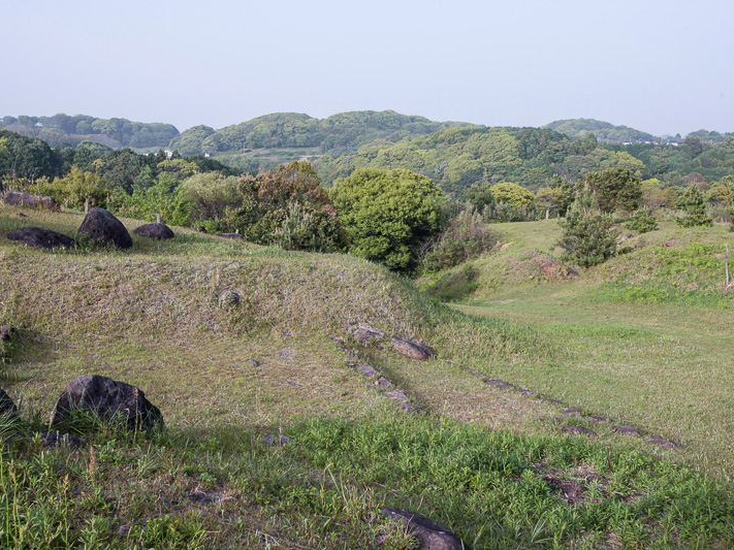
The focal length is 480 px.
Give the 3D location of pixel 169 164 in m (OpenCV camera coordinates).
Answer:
(-29.58, -16.61, 72.82)

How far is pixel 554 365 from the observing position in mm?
11696

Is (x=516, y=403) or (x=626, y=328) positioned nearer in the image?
(x=516, y=403)

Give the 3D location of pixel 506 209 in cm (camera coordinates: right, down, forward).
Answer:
(1542, -719, 5207)

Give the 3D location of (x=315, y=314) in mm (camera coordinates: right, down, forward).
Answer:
(-1322, 1011, 12341)

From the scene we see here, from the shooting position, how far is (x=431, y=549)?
2.98m

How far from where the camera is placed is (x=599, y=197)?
1558 inches

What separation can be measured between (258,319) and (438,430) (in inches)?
273

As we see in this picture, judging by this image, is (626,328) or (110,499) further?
(626,328)

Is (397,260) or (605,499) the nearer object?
(605,499)

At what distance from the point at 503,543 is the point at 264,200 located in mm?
31654

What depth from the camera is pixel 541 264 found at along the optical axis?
2841 centimetres

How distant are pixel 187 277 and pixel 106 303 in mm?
2096

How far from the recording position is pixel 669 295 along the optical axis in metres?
21.1

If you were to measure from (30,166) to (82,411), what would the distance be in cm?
7359

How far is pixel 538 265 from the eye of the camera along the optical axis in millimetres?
28573

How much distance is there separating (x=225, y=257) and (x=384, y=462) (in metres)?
11.1

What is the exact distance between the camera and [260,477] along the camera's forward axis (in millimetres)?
3836

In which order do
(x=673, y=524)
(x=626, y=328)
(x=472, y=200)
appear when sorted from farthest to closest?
(x=472, y=200)
(x=626, y=328)
(x=673, y=524)

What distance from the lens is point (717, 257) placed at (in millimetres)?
21832

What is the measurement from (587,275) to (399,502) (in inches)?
987

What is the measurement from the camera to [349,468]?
4.49 meters

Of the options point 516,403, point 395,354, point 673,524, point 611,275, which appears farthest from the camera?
point 611,275
